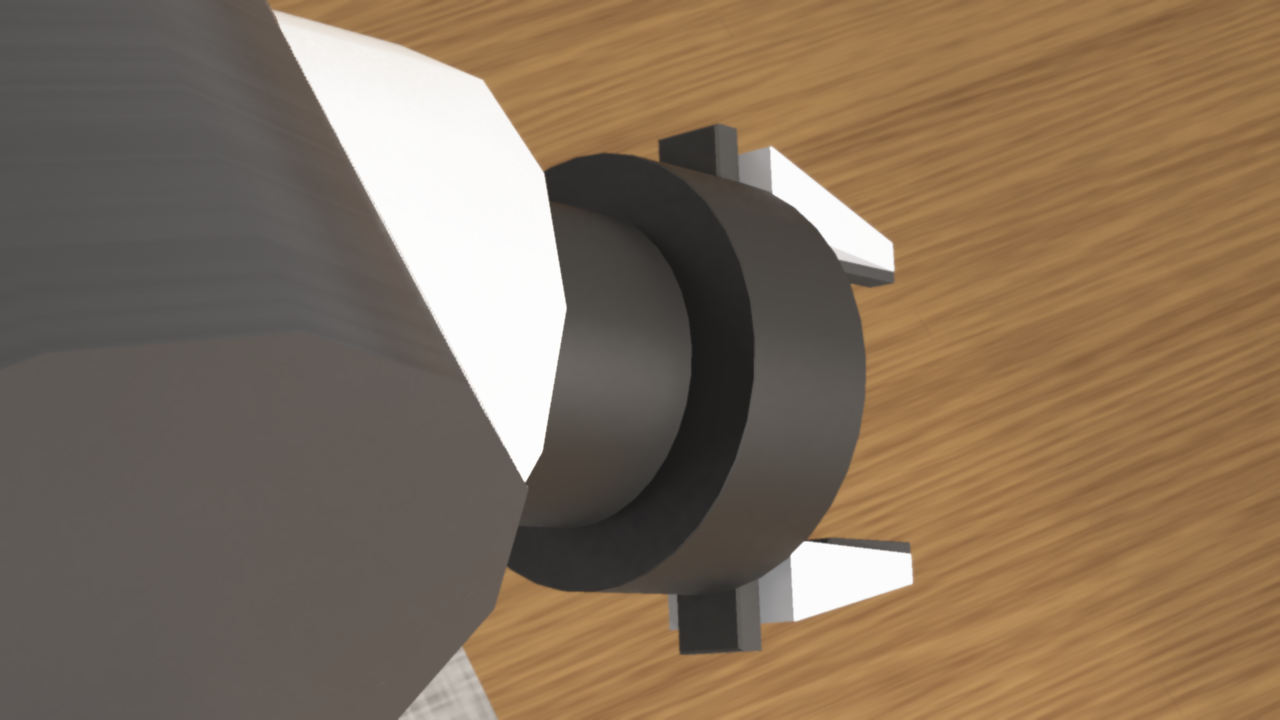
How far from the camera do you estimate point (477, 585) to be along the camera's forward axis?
24.7 cm

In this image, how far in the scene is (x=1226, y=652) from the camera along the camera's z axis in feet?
5.54

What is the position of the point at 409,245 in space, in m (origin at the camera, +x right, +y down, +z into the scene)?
(-0.028, -0.014, 0.257)

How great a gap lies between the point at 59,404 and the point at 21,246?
14mm

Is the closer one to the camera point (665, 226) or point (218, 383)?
point (218, 383)

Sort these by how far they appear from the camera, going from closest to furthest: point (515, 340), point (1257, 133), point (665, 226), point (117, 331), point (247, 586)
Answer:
point (117, 331), point (247, 586), point (515, 340), point (665, 226), point (1257, 133)

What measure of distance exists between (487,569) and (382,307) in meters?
0.05

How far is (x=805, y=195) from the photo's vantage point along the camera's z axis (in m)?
0.37

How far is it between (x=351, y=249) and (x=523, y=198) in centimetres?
6.3

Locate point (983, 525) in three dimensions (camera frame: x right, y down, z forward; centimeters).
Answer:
(28.2, 13.6, 175.3)

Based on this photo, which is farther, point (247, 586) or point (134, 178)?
point (247, 586)

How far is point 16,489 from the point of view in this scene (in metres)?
0.19

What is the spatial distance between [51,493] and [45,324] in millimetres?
21

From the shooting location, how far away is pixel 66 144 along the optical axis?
0.652 ft

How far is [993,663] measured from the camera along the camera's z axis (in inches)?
66.20

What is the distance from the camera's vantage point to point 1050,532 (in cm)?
175.0

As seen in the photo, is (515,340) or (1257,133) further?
(1257,133)

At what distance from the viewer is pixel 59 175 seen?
0.641 ft

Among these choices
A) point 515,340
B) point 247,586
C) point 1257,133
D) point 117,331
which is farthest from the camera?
point 1257,133

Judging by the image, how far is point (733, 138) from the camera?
36.6cm

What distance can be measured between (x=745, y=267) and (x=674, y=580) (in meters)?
0.05

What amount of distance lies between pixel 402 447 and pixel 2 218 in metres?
0.05

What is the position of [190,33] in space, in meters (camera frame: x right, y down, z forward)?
(-0.047, -0.034, 0.221)
